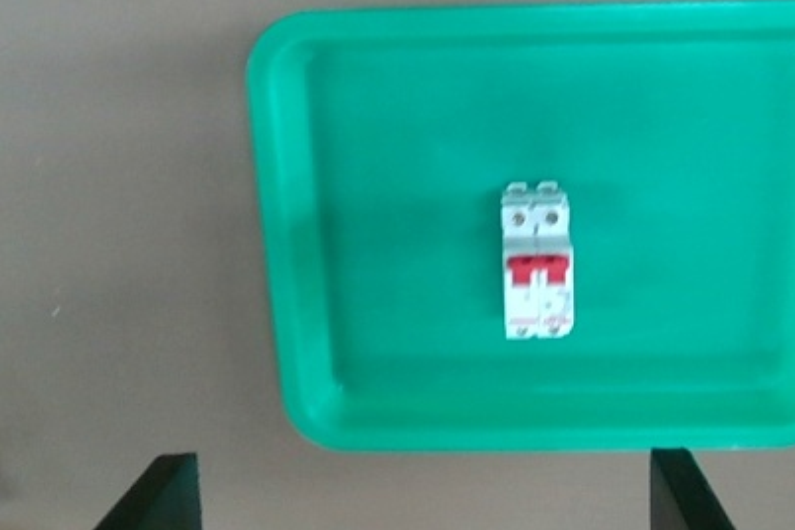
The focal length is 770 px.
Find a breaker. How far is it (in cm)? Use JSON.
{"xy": [534, 264], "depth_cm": 38.5}
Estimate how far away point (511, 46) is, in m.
0.422
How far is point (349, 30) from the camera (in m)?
0.399
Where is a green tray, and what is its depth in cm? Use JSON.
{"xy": [372, 204], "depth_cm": 45.1}
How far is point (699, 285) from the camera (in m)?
0.459
